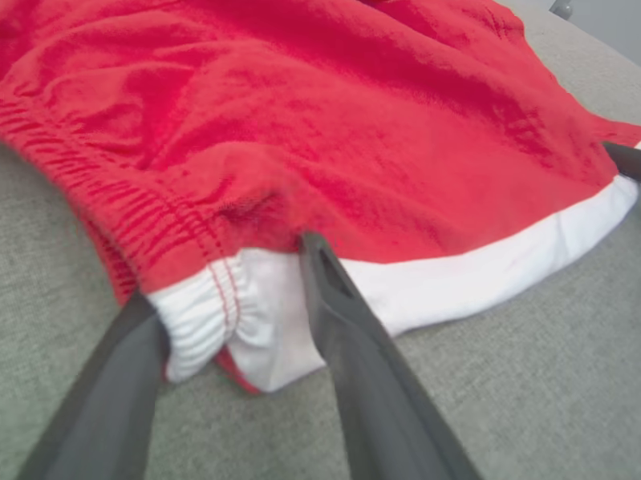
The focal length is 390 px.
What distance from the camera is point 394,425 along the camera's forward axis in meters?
0.07

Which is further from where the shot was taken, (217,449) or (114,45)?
(114,45)

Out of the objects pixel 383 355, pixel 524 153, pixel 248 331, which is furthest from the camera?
pixel 524 153

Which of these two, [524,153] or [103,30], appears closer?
[103,30]

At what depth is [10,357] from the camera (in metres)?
0.08

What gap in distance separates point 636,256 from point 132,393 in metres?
0.22

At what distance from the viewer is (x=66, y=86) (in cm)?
11.3

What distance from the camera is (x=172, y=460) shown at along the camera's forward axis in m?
0.08

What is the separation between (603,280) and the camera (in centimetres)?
17.6

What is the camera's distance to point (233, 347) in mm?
98

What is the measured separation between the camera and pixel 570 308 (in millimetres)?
158

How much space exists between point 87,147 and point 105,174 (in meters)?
0.02

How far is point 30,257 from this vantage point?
91mm

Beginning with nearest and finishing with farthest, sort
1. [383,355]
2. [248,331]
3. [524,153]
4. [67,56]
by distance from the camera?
[383,355]
[248,331]
[67,56]
[524,153]

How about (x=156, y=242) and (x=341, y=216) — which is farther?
(x=341, y=216)

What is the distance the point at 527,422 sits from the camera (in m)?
0.13

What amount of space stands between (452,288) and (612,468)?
0.227ft

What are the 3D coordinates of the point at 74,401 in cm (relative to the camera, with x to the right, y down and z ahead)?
(-3.9, 2.6, 5.9)

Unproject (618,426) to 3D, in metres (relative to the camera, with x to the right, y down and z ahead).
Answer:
(0.095, 0.060, 0.141)

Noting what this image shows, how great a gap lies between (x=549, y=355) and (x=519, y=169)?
8.5 cm

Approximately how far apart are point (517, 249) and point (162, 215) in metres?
0.13

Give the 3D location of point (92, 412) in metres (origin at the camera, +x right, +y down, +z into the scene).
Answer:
(-0.036, 0.028, 0.059)

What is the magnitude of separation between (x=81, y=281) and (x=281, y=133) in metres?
0.08
